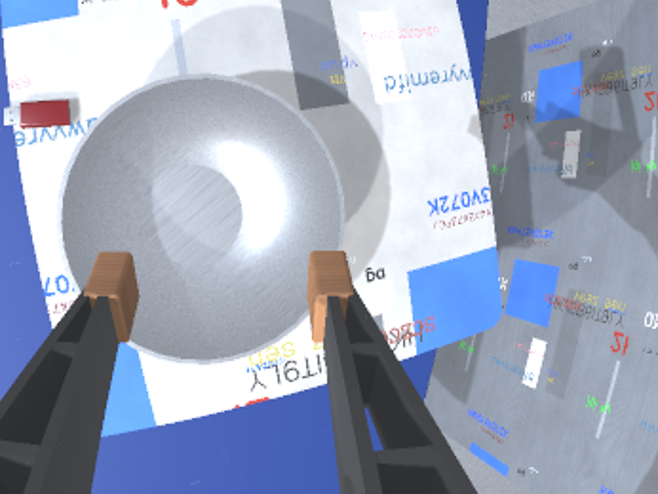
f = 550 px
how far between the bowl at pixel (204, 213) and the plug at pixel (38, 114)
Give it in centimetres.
13.3 centimeters

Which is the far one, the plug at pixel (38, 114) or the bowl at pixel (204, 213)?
The bowl

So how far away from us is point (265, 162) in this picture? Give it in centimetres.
36.9 centimeters

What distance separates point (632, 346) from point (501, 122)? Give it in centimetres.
44.0 centimeters

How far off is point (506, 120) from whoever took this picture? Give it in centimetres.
85.0 centimeters

